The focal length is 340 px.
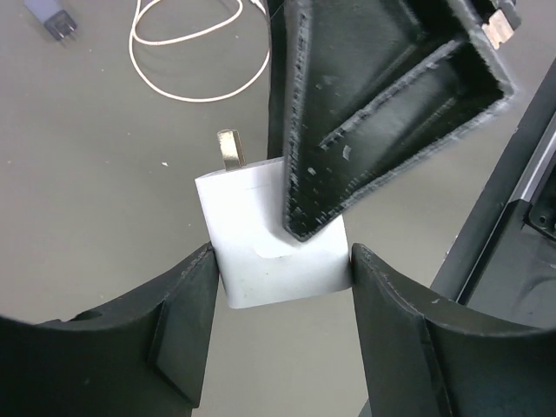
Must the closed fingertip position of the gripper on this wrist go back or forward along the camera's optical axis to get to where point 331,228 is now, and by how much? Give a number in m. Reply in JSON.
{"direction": "back", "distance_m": 0.019}

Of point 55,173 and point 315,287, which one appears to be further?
point 55,173

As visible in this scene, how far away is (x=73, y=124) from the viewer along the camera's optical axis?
0.355 m

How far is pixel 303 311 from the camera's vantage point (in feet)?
1.102

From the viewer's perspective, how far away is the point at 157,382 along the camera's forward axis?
7.7cm

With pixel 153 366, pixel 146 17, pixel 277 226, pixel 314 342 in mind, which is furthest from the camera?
pixel 146 17

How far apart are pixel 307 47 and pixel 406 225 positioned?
30.3cm

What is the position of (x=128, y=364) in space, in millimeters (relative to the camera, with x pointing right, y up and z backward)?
(-29, -29, -63)

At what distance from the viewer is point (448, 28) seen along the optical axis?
8.4 centimetres

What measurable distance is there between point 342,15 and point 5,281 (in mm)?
387

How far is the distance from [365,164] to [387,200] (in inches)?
10.63

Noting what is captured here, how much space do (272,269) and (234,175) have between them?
3.9 centimetres

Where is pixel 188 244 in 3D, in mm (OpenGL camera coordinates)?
(-95, -36, -340)

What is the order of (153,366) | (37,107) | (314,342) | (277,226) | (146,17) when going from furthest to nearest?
1. (146,17)
2. (37,107)
3. (314,342)
4. (277,226)
5. (153,366)

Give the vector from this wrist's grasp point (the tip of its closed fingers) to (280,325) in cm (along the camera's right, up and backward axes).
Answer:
(-0.3, -9.5, -18.3)

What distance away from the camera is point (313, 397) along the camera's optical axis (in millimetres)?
322

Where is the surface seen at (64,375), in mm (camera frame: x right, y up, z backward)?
(-33, -25, -50)

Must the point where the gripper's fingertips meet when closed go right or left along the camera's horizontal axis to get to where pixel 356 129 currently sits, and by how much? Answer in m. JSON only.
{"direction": "right", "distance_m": 0.021}

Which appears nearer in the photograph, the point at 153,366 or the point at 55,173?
the point at 153,366

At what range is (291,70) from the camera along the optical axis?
0.094 metres

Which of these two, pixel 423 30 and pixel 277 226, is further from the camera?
pixel 277 226

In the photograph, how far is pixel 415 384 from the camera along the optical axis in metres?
0.072

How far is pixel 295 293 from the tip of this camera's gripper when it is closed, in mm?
21

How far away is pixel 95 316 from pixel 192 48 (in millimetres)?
374

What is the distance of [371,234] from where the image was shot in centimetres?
35.4

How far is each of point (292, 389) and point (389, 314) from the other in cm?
27.5

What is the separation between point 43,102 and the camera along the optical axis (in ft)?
1.174
